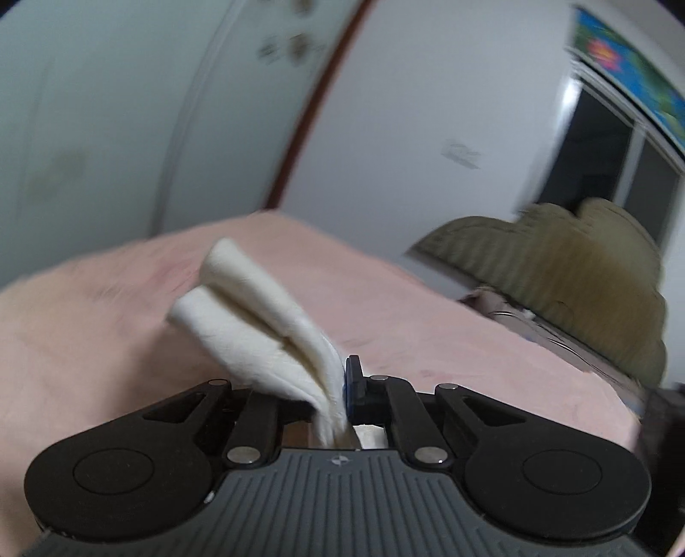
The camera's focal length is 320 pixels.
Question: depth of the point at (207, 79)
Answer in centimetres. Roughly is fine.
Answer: That's 69 cm.

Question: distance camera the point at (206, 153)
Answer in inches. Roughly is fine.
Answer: It's 35 in away.

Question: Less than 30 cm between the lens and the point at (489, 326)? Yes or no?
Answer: No.

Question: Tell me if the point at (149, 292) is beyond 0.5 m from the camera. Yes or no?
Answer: No.

